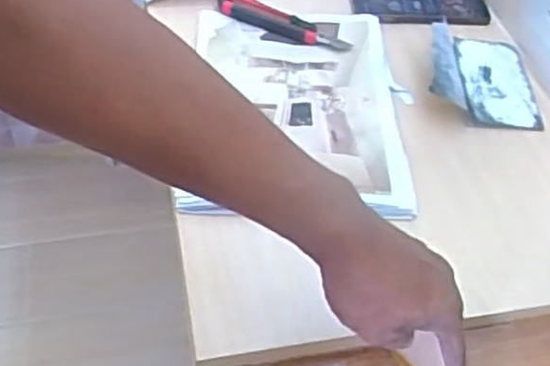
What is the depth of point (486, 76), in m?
0.733
